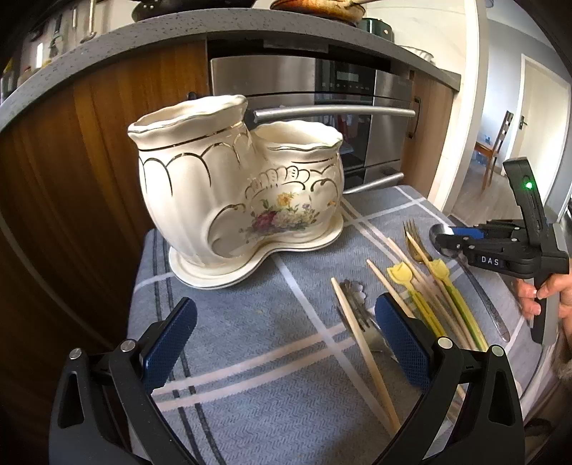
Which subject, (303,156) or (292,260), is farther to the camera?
(292,260)

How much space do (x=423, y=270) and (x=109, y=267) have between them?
52.7cm

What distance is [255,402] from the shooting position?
4.83 inches

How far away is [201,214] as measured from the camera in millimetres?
130

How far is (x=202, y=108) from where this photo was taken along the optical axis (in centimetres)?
14.5

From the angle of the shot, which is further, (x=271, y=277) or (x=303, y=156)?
(x=271, y=277)

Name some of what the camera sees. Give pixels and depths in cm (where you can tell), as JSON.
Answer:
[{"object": "grey checked cloth", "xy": [250, 343], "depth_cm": 15.9}, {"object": "chair", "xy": [496, 150]}, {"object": "cream two-pot ceramic utensil holder", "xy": [235, 200], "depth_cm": 13.8}]

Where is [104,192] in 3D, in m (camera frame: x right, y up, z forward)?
(-0.299, 0.073, 0.265)

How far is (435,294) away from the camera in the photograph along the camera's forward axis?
18.3cm

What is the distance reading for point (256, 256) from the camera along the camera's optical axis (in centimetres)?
19.8

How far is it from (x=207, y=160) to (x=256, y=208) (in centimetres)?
5.2

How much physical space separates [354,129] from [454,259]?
0.397 meters

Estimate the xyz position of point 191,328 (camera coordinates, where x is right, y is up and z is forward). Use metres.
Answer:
(-0.048, -0.047, 0.098)

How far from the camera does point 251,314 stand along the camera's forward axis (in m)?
0.179

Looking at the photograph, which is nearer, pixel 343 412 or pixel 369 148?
pixel 343 412

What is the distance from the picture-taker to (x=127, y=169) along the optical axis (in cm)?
27.3

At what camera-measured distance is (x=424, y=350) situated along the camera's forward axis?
6.1 centimetres

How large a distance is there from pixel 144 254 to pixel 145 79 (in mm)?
251
